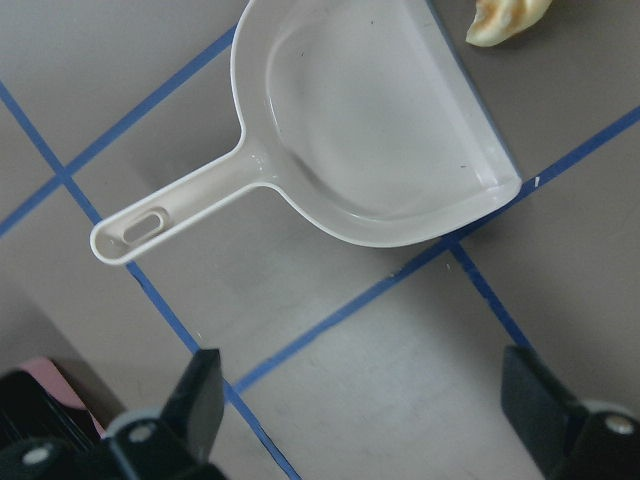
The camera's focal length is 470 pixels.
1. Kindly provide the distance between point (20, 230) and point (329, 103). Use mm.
301 mm
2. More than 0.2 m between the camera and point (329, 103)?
yes
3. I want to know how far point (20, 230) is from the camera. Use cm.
42.2 cm
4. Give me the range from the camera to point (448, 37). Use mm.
364 mm
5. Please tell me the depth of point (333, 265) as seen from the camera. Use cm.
39.9 cm
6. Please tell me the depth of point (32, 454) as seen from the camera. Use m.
0.089 m
